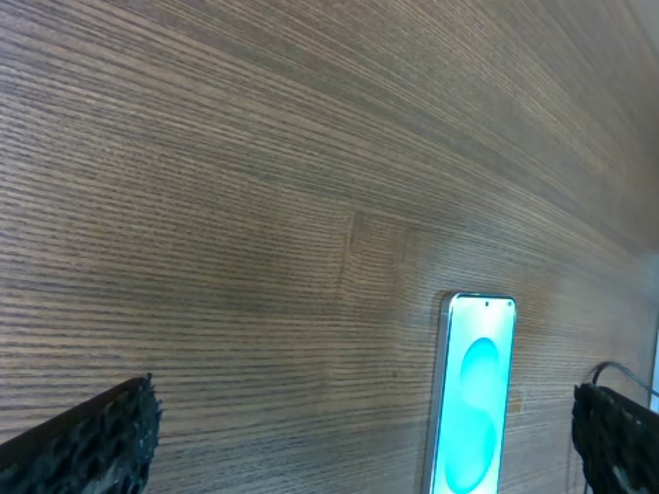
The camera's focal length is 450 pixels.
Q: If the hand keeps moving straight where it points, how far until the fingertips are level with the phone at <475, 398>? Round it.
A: 13 centimeters
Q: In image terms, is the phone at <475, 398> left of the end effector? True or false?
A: false
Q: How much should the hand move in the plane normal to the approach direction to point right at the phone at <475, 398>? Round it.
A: right by 6 centimeters, then down by 13 centimeters
